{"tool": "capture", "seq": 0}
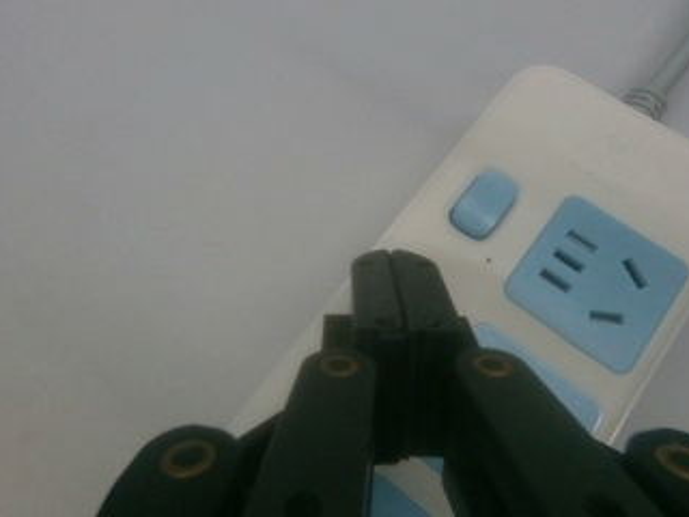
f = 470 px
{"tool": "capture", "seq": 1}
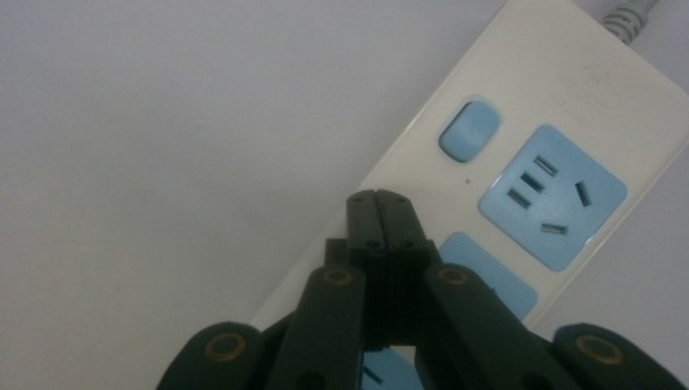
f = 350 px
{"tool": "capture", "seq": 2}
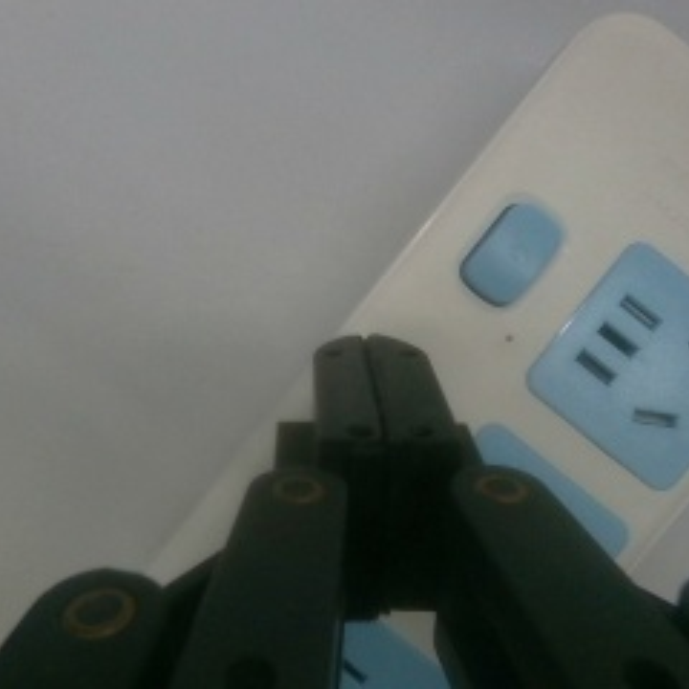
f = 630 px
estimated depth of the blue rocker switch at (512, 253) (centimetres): 11
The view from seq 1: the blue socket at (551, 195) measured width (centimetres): 3
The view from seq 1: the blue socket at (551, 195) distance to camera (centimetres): 11
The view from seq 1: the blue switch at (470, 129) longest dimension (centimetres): 2
